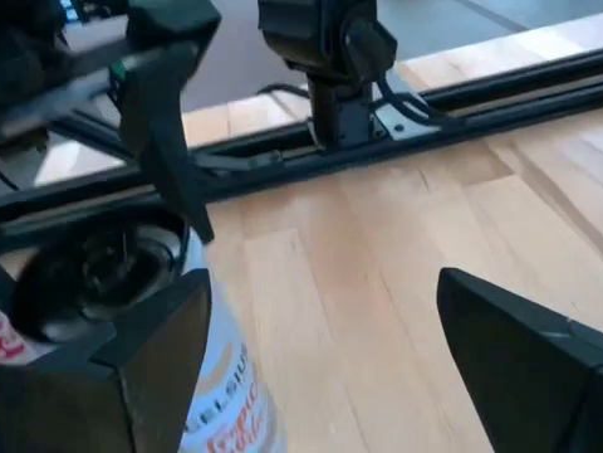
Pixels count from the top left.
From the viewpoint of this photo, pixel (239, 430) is 16 cm away.
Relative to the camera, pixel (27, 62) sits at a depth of 13 cm.
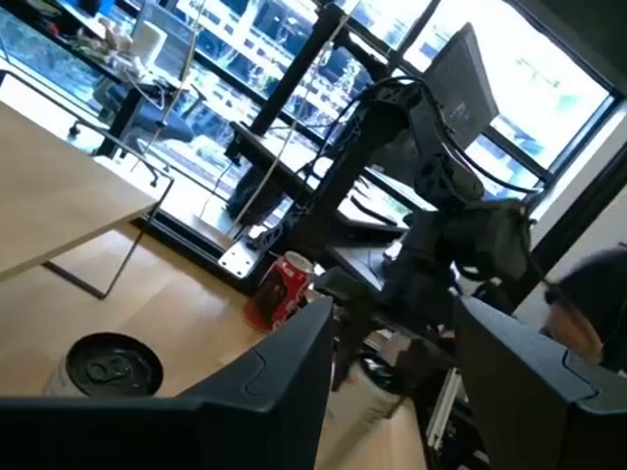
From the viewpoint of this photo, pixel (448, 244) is 41 cm away.
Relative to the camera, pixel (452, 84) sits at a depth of 97 cm.
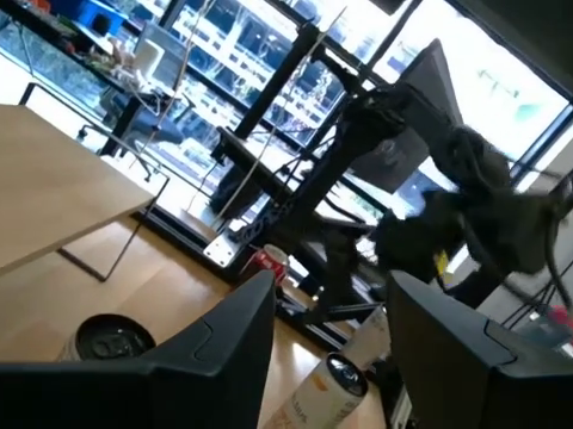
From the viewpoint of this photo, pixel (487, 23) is 319 cm away.
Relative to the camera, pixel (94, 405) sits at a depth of 4 cm.
